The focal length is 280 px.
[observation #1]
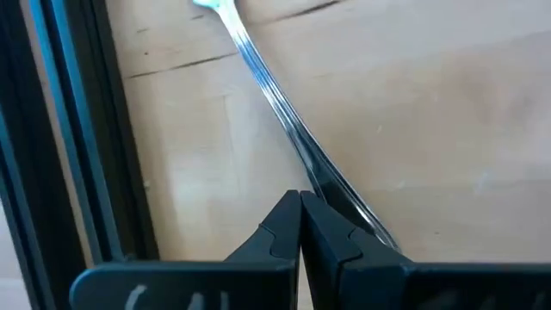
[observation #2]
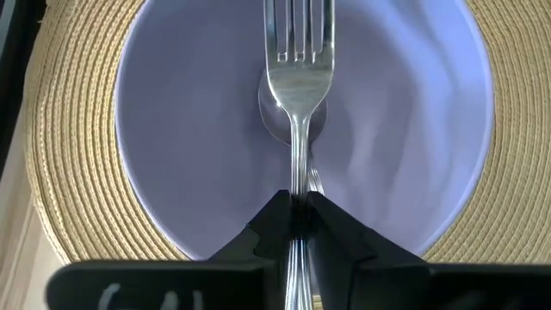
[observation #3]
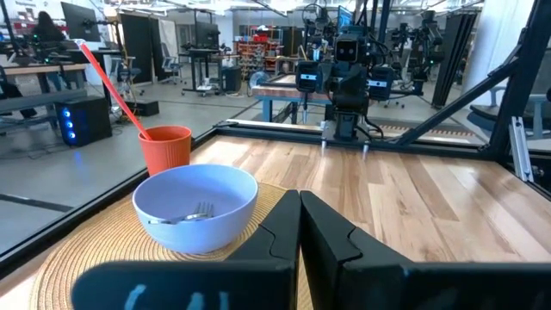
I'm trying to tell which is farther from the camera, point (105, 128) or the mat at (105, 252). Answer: Point (105, 128).
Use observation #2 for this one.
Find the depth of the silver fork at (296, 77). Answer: 11.1 centimeters.
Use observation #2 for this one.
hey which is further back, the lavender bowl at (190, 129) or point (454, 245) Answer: Point (454, 245).
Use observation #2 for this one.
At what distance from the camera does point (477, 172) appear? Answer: 11.9 centimeters.
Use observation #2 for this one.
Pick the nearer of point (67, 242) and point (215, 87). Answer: Point (215, 87).
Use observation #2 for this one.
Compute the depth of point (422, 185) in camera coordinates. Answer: 13.9 centimeters.
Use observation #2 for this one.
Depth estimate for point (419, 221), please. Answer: 12.8 centimeters.
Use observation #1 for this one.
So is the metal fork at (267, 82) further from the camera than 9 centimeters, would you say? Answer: Yes.
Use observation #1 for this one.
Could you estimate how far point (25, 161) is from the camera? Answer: 14.7 centimeters.
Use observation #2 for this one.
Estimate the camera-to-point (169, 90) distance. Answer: 14.5 centimeters.
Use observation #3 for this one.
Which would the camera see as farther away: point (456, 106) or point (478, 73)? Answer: Point (478, 73).
